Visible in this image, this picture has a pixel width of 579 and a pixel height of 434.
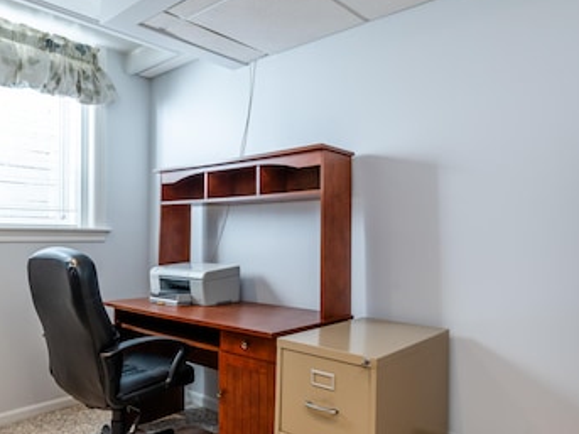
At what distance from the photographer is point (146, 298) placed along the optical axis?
117 inches

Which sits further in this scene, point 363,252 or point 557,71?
point 363,252

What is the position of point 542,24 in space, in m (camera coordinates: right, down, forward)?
(0.97, -0.75, 1.95)

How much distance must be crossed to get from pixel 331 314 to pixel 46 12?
2.29 meters

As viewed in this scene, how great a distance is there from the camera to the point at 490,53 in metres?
2.07

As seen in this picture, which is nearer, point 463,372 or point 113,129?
point 463,372

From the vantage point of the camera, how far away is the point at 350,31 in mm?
2498

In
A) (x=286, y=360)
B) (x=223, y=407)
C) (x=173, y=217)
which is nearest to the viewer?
(x=286, y=360)

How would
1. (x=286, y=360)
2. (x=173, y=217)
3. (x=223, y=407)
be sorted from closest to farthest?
(x=286, y=360) → (x=223, y=407) → (x=173, y=217)

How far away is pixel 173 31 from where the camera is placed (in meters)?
2.50

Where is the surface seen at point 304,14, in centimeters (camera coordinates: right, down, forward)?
(6, -98, 234)

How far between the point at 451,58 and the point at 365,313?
4.07 feet

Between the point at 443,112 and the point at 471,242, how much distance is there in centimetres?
59

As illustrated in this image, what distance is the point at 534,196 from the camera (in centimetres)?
193

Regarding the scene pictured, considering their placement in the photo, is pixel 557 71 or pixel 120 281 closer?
pixel 557 71

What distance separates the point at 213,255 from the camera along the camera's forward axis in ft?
10.2

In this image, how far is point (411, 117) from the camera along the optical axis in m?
2.27

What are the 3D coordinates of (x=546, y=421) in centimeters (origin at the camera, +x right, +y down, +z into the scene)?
(97, 78, 187)

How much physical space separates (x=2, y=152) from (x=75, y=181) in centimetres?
49

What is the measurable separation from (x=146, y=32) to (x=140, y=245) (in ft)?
5.38

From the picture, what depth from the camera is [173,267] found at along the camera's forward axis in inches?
109

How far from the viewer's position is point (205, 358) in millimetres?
2695

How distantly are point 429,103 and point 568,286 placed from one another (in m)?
0.95
